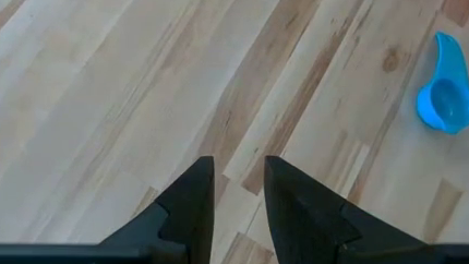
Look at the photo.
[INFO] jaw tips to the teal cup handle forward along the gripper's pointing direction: 0.285m.
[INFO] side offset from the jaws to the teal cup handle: 0.260m right.
